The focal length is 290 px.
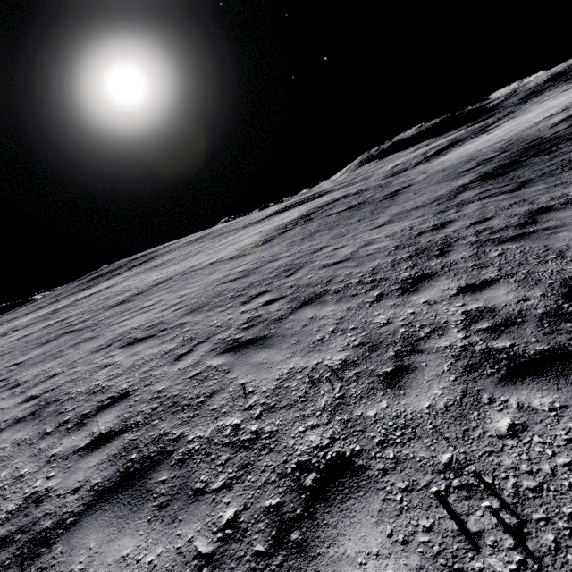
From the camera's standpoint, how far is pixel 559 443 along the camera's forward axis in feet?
6.62

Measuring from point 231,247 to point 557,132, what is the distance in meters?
20.0

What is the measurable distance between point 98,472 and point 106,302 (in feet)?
63.6

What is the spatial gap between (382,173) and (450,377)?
4109 centimetres

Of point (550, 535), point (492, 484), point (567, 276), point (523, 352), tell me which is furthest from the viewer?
point (567, 276)

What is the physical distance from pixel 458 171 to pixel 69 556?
1967cm

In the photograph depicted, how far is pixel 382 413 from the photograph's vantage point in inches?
109

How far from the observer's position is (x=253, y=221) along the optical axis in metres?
46.4

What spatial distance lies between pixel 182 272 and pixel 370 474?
18974 millimetres

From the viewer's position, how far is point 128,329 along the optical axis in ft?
30.8

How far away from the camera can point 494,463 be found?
6.68 feet

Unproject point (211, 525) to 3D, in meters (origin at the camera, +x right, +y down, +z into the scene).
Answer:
(-0.60, 1.93, 2.30)

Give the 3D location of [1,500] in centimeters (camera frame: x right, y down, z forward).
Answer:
(-344, 259, 346)

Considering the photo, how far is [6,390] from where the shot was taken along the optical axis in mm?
7723

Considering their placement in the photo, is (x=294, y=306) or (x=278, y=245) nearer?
(x=294, y=306)

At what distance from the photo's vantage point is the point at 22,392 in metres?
7.00

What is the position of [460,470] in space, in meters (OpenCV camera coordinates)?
(1.26, 1.33, 2.07)

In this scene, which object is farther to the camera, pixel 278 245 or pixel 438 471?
pixel 278 245

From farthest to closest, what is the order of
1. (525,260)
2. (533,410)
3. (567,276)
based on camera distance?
(525,260) > (567,276) > (533,410)

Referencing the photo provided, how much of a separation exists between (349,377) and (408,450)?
1.13 meters

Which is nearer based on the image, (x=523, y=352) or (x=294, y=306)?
(x=523, y=352)

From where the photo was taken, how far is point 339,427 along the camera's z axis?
9.10ft

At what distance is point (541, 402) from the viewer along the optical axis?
2342mm
